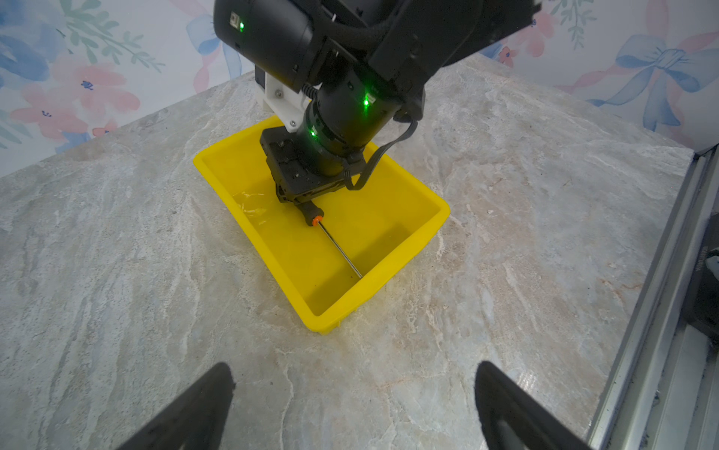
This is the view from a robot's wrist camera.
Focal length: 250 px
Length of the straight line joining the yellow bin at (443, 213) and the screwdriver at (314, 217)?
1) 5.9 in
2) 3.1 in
1
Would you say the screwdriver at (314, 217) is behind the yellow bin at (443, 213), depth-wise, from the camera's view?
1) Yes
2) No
1
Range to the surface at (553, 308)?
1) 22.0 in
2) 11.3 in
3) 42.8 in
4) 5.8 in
2
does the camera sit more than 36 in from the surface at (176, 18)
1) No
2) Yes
1
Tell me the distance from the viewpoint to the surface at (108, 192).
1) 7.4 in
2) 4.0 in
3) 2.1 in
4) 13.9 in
4
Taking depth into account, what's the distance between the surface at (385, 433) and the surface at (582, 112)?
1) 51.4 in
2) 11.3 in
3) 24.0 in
3
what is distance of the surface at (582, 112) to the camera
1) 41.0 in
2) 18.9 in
2
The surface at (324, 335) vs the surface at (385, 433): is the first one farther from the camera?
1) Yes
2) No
1
